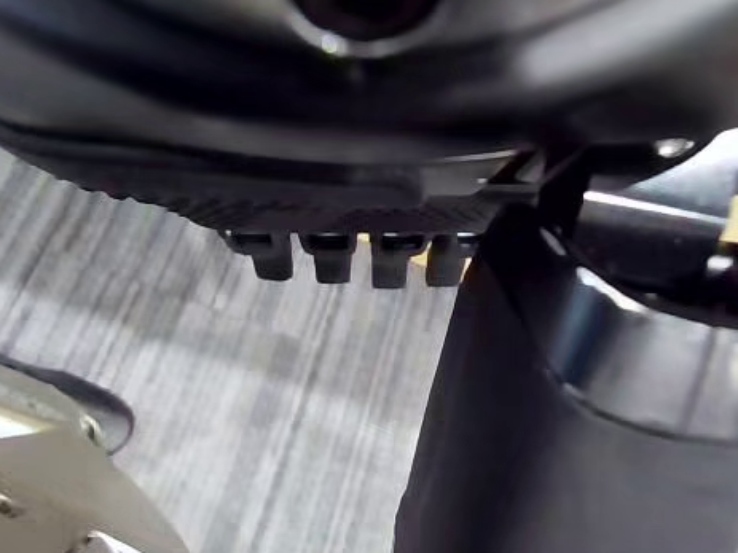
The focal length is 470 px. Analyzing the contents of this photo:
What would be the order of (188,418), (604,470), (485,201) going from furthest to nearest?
(188,418) → (485,201) → (604,470)

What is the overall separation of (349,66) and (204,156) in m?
0.021

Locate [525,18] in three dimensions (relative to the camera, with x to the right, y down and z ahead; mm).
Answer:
(13, -22, 43)

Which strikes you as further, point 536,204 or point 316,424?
point 316,424

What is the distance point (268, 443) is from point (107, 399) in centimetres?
18.5

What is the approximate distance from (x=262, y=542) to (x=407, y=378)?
27.2 cm

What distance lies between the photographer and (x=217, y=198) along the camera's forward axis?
0.228ft

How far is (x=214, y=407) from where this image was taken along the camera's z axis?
54.6 centimetres

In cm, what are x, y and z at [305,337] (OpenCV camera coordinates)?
(-8.2, 7.8, 60.1)

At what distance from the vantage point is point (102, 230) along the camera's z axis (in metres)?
0.539

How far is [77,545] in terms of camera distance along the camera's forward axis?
15.4 centimetres

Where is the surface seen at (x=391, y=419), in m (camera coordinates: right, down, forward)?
(0.030, 0.194, 0.625)

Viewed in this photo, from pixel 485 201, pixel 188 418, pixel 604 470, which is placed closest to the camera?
pixel 604 470

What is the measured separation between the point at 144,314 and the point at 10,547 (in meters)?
0.432

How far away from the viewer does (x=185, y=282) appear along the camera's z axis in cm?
55.9

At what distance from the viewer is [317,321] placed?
610 mm

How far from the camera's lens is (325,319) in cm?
61.4

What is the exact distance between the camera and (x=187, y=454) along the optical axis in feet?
1.726

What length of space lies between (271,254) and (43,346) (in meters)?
0.493

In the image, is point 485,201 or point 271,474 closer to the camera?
point 485,201

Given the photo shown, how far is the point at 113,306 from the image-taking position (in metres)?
0.528

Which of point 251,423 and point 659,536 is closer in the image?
point 659,536
